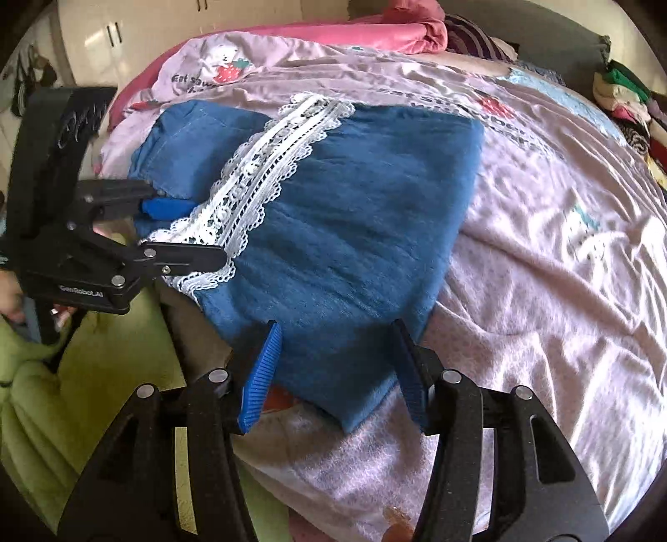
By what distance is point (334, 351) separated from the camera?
11.3cm

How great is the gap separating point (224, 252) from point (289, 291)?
2.01 inches

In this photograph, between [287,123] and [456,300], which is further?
[287,123]

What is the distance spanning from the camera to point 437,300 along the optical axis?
11.7 centimetres

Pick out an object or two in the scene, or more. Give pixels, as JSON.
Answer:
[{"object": "rumpled pink blanket", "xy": [354, 29]}, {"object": "white lace trim band", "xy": [267, 166]}]

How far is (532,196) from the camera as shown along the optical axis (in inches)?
5.80

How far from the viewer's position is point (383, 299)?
0.117 metres

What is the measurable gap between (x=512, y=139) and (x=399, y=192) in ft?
0.678

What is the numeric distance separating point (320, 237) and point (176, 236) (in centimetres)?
9.7

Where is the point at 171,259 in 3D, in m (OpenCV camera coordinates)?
(-0.089, -0.004, 0.122)

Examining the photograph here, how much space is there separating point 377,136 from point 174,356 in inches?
8.30

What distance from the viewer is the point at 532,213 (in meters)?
0.135

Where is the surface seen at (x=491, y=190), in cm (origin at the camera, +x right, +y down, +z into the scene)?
(11.1, -5.3, 15.0)

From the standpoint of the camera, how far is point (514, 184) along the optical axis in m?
0.157

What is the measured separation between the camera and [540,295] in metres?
0.106

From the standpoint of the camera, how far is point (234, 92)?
13.95 inches

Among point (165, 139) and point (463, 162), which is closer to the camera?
point (463, 162)

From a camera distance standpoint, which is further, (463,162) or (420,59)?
(420,59)
